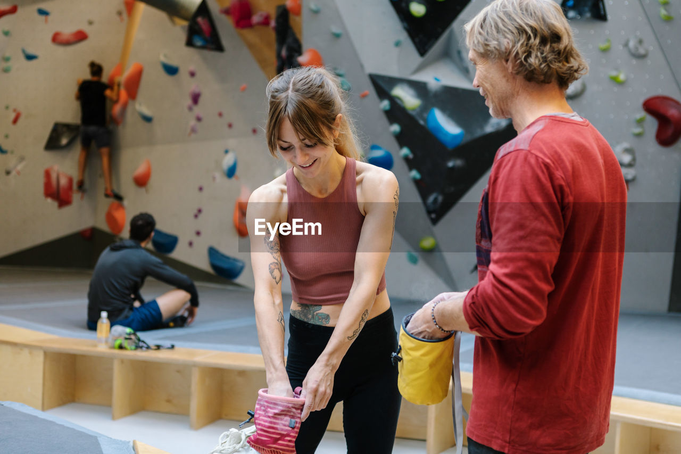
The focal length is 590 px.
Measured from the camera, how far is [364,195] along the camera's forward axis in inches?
57.4

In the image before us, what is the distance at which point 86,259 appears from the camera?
298 inches

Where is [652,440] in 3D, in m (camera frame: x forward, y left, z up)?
(2.40, -1.28, -0.88)

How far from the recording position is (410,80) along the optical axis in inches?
196

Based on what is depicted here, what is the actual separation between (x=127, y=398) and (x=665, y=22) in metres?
4.53

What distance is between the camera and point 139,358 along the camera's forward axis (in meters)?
3.09

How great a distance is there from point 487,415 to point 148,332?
321 cm

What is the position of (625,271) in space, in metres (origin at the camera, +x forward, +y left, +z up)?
(4.66, -2.27, -0.35)

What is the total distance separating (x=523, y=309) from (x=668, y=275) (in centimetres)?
432

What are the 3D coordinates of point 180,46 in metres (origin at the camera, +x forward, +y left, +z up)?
(6.38, 1.74, 1.97)

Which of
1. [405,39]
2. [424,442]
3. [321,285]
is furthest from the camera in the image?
[405,39]

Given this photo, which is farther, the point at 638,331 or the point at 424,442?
the point at 638,331

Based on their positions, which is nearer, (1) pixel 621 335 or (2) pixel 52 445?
(2) pixel 52 445

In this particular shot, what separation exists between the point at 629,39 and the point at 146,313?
4063 millimetres

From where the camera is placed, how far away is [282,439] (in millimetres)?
1248

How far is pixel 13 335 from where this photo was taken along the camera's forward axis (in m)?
3.39

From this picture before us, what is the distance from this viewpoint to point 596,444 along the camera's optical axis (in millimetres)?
984

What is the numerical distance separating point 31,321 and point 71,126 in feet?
13.5

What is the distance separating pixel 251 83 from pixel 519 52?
5.22 m

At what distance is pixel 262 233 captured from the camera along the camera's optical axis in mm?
1493

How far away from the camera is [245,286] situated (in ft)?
20.1

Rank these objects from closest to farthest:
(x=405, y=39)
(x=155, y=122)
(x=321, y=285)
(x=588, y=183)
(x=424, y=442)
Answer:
(x=588, y=183)
(x=321, y=285)
(x=424, y=442)
(x=405, y=39)
(x=155, y=122)

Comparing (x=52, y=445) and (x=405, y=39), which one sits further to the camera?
(x=405, y=39)
